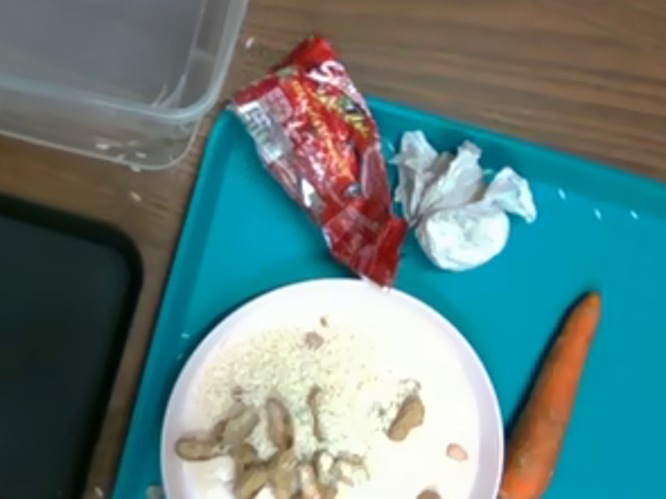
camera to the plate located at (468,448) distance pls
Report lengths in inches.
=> 16.3 in
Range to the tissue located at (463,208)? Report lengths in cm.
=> 40.2 cm
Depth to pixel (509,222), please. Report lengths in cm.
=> 43.7 cm
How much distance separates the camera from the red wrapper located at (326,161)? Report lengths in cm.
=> 39.3 cm
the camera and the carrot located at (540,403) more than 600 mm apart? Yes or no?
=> No
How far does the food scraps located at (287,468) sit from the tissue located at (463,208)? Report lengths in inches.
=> 6.6 in
